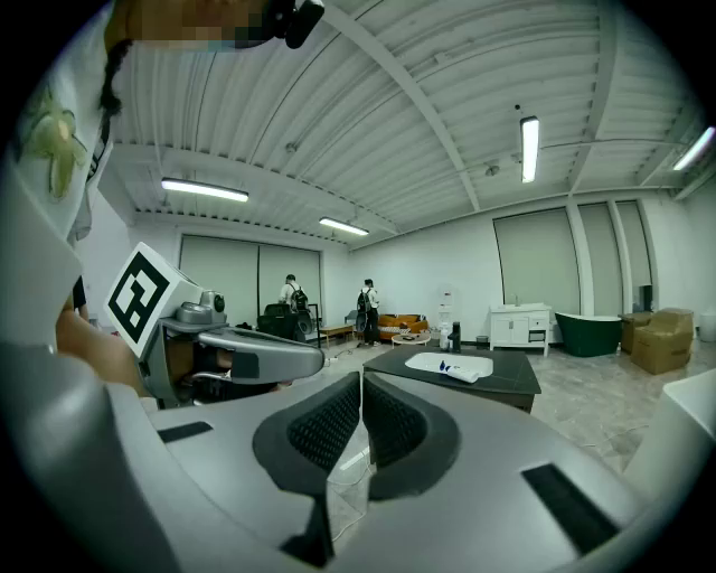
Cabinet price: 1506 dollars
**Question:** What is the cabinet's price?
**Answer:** 1506 dollars

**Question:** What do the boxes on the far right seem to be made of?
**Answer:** They seem to be made of cardboard.

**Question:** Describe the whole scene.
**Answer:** A gripper with dark textured fingers is in the foreground of a large white room, with a second gripper carrying a black-and-white marker on the left. Ahead is a dark-topped table with a white basin-like area and a white tube or bottle lying on it. Farther back are two people wearing backpacks, an orange sofa, a white cabinet, a dark green bathtub and some cardboard boxes.

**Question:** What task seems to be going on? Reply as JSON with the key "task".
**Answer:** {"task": "using hand-held grippers near a table with a white tube or bottle lying on it, perhaps to pick it up"}

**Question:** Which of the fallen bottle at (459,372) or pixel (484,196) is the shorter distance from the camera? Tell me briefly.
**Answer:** The fallen bottle at (459,372) is closer.

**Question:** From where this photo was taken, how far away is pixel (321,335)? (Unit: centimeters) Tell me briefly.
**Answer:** About 405cm.

